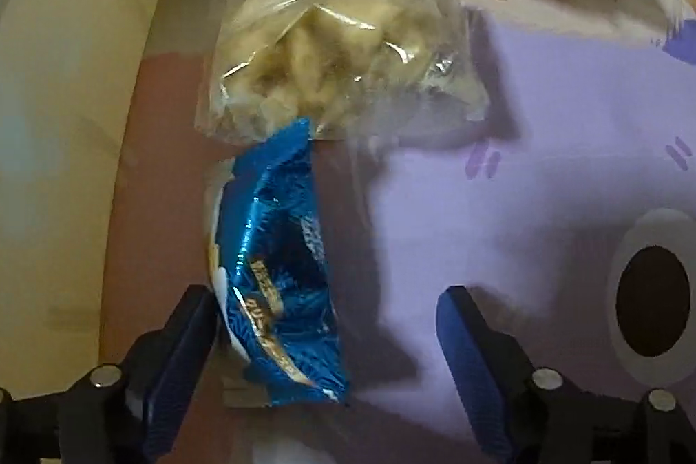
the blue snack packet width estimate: 3.0 cm
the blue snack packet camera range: 10.3 cm
